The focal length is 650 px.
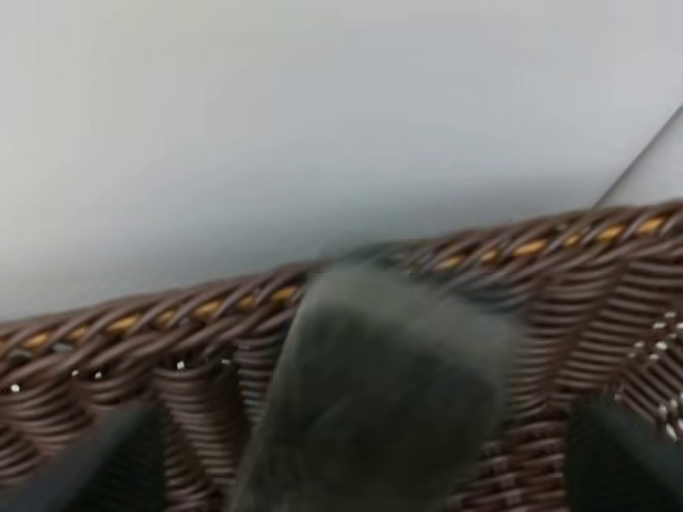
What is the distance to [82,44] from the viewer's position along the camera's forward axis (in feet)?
0.769

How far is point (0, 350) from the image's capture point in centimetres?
20.6

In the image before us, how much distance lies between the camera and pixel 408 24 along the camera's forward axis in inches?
10.01

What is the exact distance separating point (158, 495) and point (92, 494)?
29 millimetres

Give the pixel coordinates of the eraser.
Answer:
(374, 395)

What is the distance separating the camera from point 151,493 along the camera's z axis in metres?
0.117

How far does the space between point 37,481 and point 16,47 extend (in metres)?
0.190

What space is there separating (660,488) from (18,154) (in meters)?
0.235

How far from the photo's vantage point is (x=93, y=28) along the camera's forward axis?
23.4cm

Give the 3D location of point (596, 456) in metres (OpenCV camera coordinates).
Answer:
(0.042, 0.033, 0.110)

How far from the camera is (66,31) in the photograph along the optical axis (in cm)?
23.2

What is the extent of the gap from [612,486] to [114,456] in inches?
3.10

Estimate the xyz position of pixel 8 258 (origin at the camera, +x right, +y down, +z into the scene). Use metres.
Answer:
(-0.129, -0.001, 0.249)

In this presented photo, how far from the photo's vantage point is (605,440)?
106 mm

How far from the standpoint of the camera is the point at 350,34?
0.824 ft
